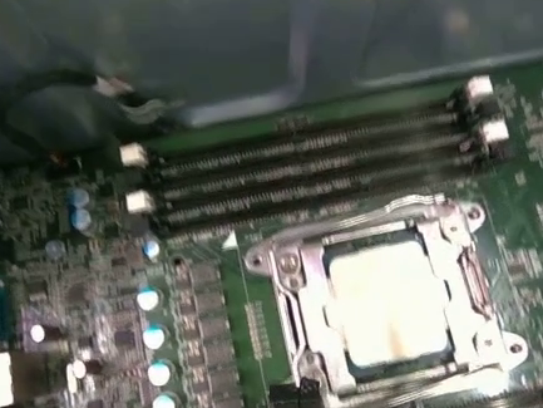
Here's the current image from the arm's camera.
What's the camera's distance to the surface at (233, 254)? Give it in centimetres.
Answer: 20.7 cm.
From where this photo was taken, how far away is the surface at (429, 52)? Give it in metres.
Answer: 0.204 m.
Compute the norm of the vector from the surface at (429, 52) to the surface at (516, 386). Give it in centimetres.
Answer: 13.7 cm.
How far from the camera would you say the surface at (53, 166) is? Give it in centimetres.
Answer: 21.6 cm.
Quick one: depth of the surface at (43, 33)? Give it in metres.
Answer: 0.148 m.
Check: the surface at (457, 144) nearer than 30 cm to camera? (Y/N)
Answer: Y.
